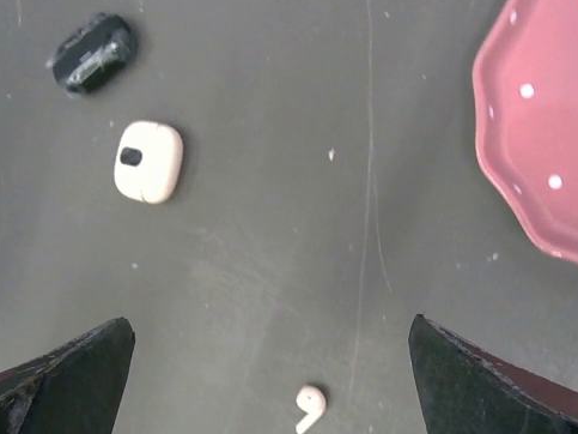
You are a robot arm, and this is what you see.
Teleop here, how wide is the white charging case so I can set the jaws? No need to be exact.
About 0.04 metres, judging by the image.
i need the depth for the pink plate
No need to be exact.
The depth is 0.24 metres.
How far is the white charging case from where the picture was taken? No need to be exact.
Maybe 0.31 metres.
